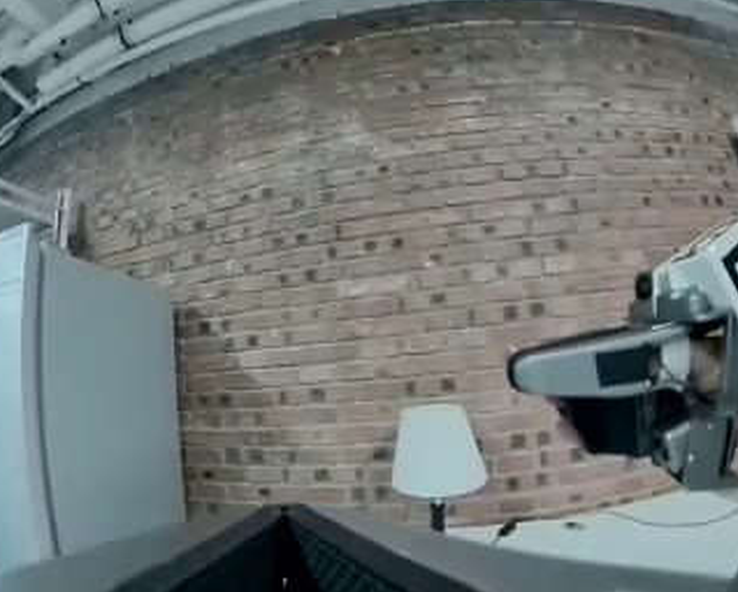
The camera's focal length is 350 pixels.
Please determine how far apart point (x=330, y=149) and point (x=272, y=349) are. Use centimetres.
My estimate is 64.1 cm.

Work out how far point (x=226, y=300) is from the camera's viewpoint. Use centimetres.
About 99.3 cm.

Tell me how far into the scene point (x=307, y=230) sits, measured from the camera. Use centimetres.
I'd estimate 101.9 cm.

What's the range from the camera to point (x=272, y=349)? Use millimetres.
I'd estimate 964 mm.

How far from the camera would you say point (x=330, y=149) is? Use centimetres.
Looks like 106.2 cm.

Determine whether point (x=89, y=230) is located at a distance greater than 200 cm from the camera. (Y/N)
N

